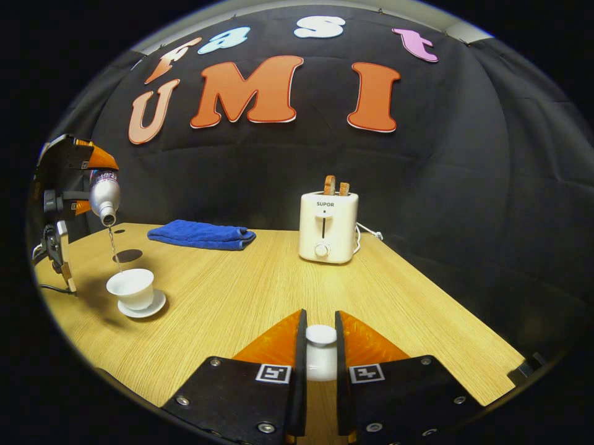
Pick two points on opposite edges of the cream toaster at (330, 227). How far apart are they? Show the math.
Real span: about 12.5 cm
Edges: (299, 227), (356, 227)
Apparent span = 356 - 299 = 57 px
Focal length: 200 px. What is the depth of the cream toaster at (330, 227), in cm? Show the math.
Distance = focal length * real span / apparent span = 200 * 12.5 / 57 = 43.9 cm
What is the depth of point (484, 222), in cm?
46.4
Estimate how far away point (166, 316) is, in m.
0.190
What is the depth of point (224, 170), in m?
0.587
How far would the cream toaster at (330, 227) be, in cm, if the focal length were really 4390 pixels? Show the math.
Distance = focal length * real span / apparent span = 4390 * 12.5 / 57 = 962.7 cm
